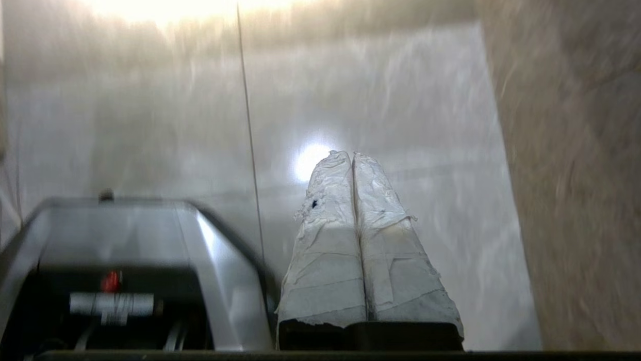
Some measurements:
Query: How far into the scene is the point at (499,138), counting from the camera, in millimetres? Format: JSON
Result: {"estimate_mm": 750}
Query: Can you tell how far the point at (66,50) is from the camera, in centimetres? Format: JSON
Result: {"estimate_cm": 78.9}
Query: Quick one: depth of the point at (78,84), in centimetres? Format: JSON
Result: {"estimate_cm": 77.8}
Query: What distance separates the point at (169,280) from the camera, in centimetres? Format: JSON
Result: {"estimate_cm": 48.8}
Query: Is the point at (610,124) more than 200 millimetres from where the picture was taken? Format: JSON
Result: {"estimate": true}
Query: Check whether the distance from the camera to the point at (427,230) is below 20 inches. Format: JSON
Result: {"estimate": false}
